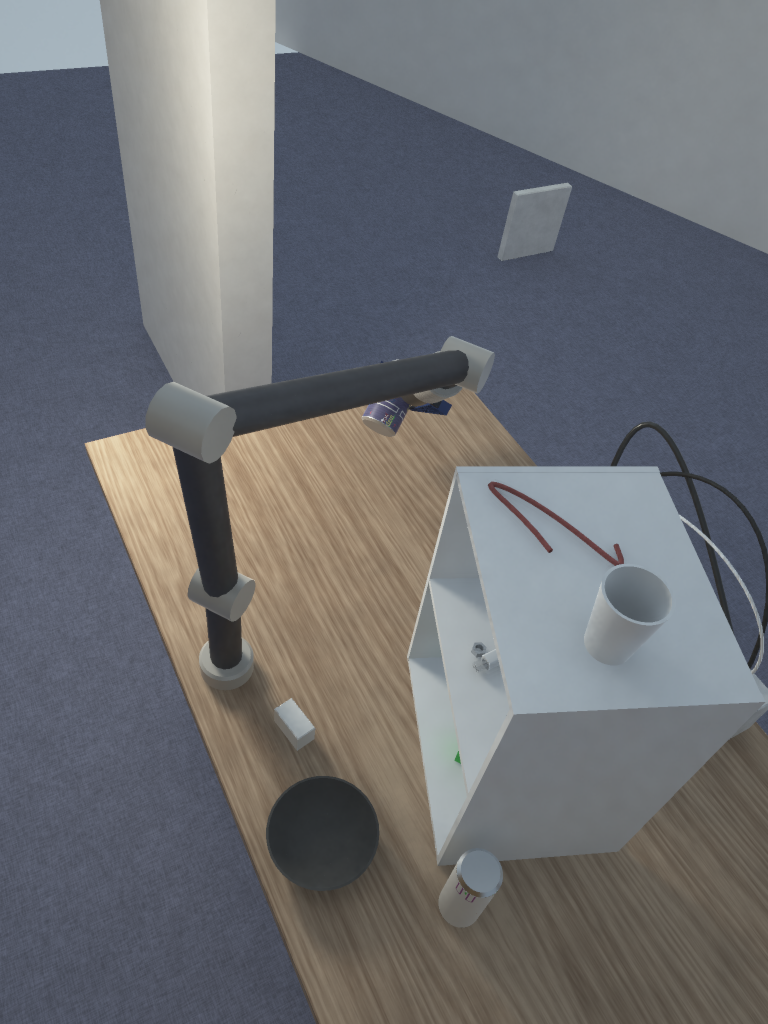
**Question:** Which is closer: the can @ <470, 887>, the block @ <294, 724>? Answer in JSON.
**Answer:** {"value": "can"}

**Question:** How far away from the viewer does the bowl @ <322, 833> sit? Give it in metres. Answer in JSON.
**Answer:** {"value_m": 1.03}

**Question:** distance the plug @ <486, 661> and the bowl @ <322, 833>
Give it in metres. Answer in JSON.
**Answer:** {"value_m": 0.32}

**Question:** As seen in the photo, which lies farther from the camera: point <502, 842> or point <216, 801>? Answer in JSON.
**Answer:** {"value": "point <216, 801>"}

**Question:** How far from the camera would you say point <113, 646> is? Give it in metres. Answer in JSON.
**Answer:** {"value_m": 2.07}

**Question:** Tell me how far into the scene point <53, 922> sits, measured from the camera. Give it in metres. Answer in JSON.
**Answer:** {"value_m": 1.64}

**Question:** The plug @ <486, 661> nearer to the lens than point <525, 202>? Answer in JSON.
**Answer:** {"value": true}

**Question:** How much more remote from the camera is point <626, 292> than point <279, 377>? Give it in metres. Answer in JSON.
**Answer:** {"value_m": 0.64}

